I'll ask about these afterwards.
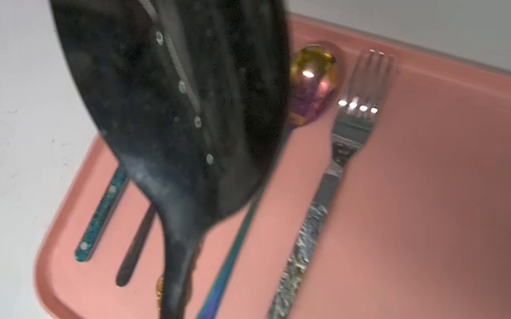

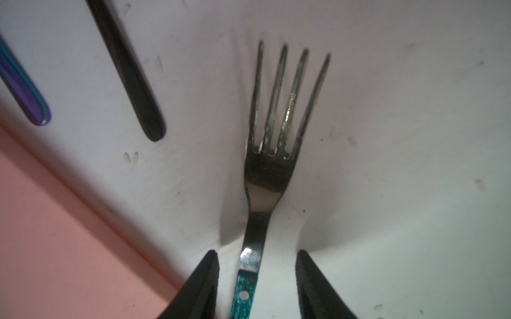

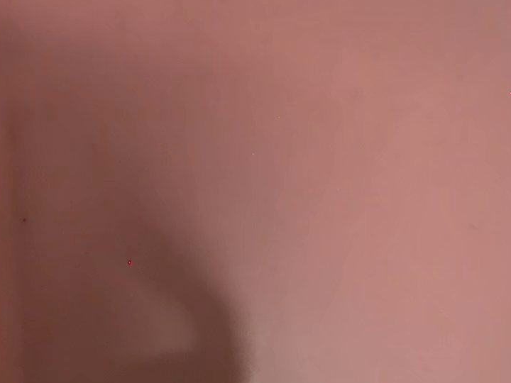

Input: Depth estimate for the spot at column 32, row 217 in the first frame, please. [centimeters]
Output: Estimated at 32.1 centimeters.
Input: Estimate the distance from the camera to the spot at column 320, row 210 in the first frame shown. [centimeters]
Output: That's 29.6 centimeters.
